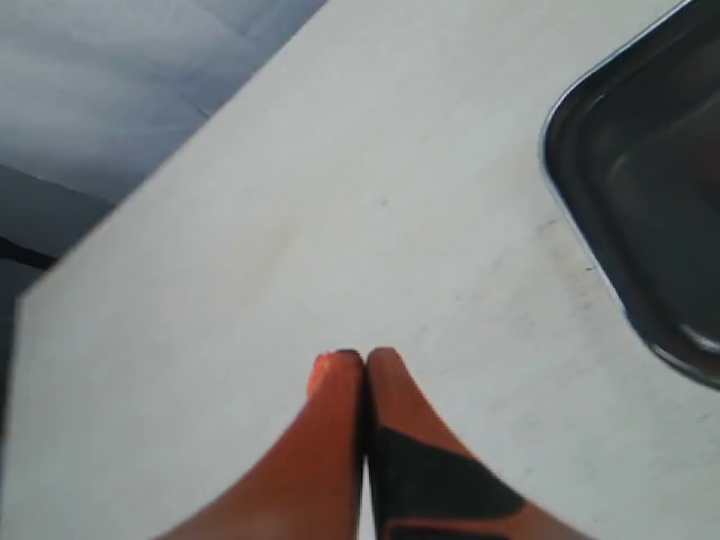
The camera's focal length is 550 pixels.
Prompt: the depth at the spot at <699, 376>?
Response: 19.8 cm

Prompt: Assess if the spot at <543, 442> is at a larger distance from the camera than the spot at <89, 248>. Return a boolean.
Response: false

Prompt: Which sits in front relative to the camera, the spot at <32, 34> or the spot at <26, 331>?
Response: the spot at <32, 34>

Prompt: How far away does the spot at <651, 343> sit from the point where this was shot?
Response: 20.7 cm

